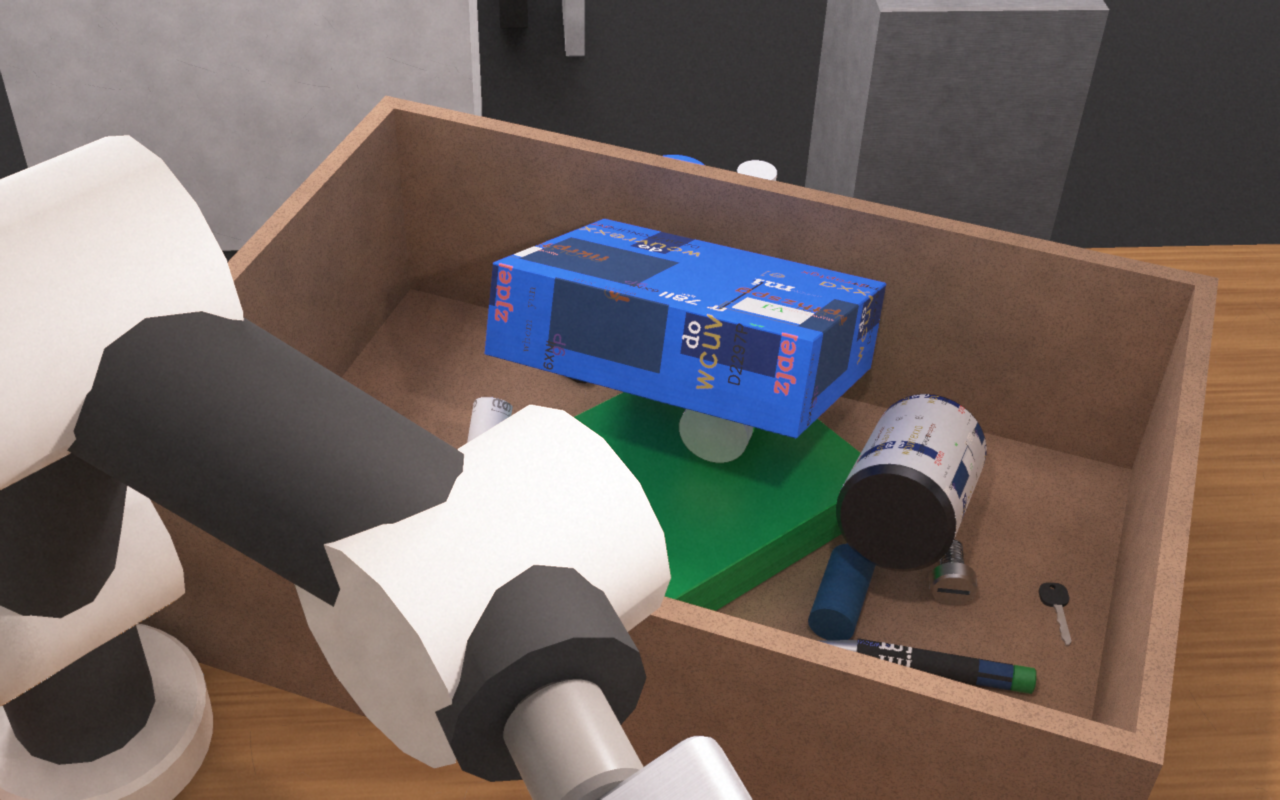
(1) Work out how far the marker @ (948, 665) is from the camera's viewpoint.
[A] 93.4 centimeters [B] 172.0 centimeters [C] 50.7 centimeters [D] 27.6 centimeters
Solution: [A] 93.4 centimeters
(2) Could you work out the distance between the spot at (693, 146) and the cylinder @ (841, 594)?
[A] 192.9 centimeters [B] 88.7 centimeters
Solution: [A] 192.9 centimeters
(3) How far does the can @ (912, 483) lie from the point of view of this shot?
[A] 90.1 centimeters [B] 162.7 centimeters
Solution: [A] 90.1 centimeters
